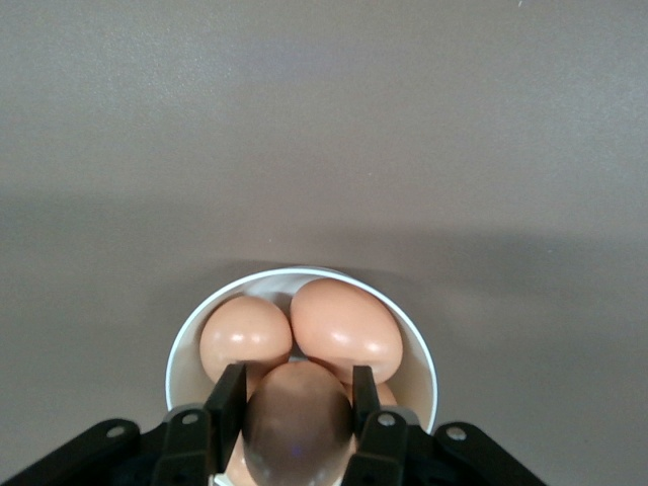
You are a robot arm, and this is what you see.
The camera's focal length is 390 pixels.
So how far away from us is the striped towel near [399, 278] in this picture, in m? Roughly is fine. No striped towel in view
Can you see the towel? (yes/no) No
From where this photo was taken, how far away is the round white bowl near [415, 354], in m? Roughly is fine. 0.18 m
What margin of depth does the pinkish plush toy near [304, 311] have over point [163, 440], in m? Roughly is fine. Pinkish plush toy not visible
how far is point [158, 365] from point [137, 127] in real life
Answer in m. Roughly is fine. 0.13 m
